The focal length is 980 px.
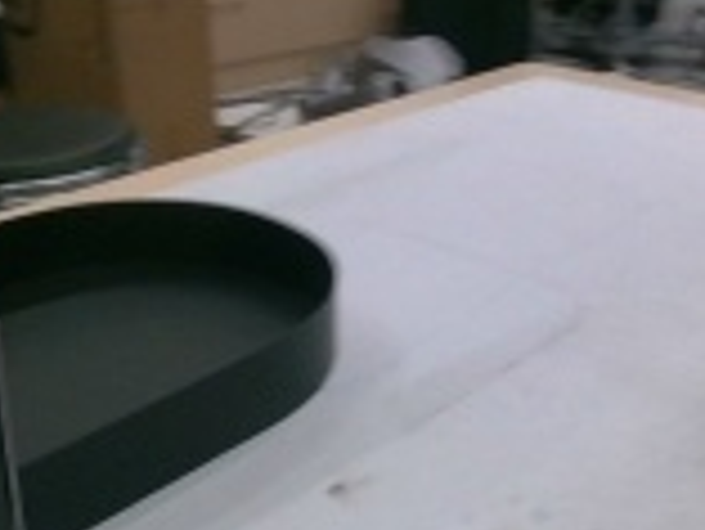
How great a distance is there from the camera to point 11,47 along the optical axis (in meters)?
2.592

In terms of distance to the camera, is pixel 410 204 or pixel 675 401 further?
pixel 410 204

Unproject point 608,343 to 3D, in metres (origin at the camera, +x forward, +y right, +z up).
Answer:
(0.371, 0.098, -0.030)

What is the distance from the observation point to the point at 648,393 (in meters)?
0.337

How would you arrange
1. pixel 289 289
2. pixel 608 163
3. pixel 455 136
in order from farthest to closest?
pixel 455 136 → pixel 608 163 → pixel 289 289

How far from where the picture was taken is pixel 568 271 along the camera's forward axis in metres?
0.431

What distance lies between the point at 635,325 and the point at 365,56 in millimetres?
2412

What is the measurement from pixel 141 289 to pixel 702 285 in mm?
240

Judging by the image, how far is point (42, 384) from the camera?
0.342 metres

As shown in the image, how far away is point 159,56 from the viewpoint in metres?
2.445

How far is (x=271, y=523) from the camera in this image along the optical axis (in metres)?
0.274

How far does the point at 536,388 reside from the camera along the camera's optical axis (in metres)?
0.341

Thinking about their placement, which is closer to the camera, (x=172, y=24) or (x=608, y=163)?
(x=608, y=163)

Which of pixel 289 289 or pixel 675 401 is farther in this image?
pixel 289 289

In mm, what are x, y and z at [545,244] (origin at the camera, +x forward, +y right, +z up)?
(460, 91, 9)

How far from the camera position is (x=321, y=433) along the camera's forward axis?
0.316m

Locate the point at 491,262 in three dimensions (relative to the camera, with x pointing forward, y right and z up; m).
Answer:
(0.438, 0.063, 0.001)

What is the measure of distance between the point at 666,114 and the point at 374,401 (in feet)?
1.388

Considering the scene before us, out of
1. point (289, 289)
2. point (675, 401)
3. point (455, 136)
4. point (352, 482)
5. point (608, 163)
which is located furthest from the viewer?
point (455, 136)

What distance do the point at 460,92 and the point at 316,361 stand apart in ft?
1.650

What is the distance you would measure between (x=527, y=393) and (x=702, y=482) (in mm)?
69

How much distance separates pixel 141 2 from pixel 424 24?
1370 millimetres

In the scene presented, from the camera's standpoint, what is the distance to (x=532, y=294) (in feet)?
1.342
